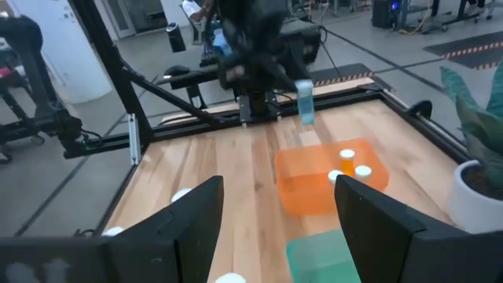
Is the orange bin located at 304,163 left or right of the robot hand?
Hmm, right.
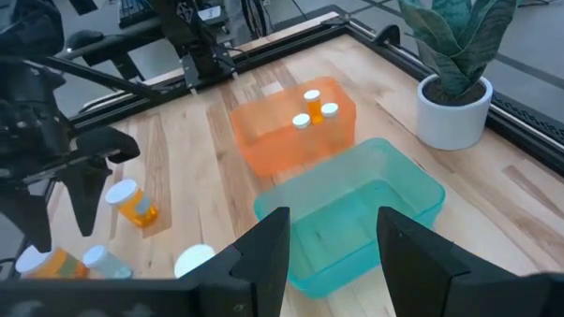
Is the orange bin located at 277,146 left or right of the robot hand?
Hmm, left.
